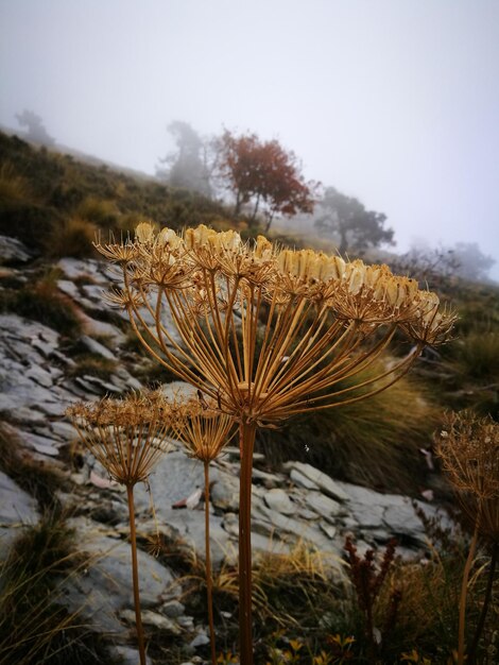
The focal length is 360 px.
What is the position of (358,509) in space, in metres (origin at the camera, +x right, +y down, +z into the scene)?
(1.25, 2.04, 4.11)

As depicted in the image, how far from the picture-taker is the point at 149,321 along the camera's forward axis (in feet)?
23.3

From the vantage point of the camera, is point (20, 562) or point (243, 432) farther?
point (20, 562)

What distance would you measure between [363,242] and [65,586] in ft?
188

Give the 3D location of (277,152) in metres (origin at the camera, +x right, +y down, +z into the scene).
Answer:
(1.84, -11.78, 23.39)

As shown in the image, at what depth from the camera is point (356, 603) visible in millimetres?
2498

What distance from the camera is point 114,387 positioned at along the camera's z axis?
4.75 meters

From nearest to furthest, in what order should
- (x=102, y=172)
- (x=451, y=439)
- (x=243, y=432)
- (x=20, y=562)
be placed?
(x=243, y=432) → (x=451, y=439) → (x=20, y=562) → (x=102, y=172)

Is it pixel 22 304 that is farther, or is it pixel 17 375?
pixel 22 304

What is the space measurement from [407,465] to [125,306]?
538cm

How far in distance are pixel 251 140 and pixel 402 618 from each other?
1034 inches

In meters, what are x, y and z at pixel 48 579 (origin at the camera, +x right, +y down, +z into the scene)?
(-1.24, 1.53, 2.21)

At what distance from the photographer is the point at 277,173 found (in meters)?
22.8

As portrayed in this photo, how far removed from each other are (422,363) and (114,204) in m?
11.7

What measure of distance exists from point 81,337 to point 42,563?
155 inches

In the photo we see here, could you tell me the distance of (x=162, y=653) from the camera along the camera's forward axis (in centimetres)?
206

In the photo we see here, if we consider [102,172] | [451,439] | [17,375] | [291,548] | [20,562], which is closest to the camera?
[451,439]

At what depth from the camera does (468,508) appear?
1.73 metres

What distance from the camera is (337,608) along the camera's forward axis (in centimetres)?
252

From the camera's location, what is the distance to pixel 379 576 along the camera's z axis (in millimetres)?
1851

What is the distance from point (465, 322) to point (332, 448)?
9386 mm

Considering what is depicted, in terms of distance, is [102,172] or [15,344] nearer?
[15,344]

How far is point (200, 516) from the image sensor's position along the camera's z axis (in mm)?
3184
